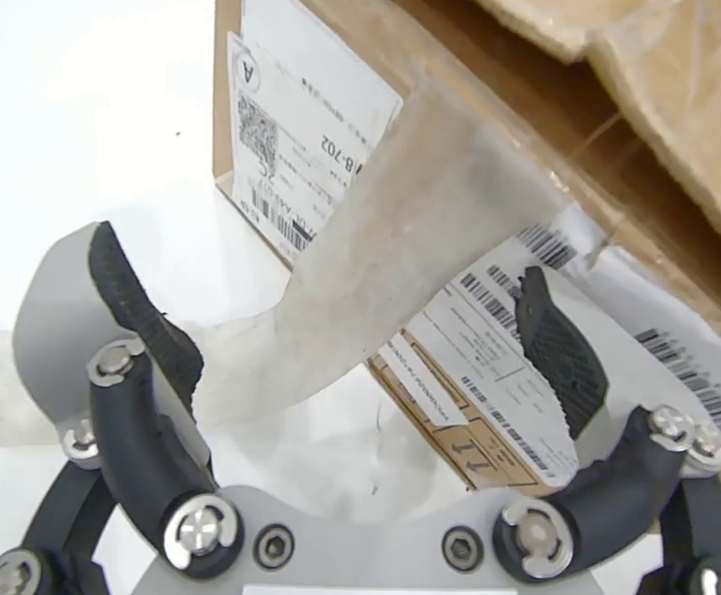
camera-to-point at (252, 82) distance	7 inches.
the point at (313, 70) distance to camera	5 inches.
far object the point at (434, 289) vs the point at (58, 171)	The point at (58, 171).
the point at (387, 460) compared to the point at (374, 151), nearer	The point at (374, 151).
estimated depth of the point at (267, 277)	10 inches.
